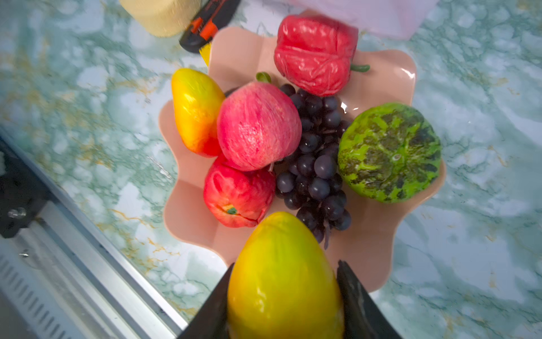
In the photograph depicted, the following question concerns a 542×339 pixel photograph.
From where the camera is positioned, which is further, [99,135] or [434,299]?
[99,135]

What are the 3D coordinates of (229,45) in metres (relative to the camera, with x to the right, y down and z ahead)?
(-0.057, -0.115, 0.193)

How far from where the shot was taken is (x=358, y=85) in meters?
0.199

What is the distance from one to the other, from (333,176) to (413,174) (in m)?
0.056

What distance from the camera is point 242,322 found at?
0.063 metres

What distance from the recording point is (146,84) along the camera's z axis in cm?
26.8

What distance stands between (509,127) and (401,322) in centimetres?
23.9

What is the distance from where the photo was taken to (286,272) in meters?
0.066

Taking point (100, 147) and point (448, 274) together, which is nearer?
point (448, 274)

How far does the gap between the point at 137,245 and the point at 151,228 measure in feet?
0.082

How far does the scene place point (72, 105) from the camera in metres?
0.273

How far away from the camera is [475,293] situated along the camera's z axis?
0.194 m

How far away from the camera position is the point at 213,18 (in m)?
0.255

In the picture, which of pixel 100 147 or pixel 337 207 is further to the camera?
pixel 100 147

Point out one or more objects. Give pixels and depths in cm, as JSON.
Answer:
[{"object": "yellow-green mango", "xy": [279, 299], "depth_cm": 6.2}, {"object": "salmon-pink bowl", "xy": [378, 243], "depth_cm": 16.2}]

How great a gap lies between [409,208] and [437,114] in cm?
13.5

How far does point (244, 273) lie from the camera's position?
0.069 m

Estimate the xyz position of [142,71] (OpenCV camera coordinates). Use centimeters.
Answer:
(-20.8, -12.7, 27.2)
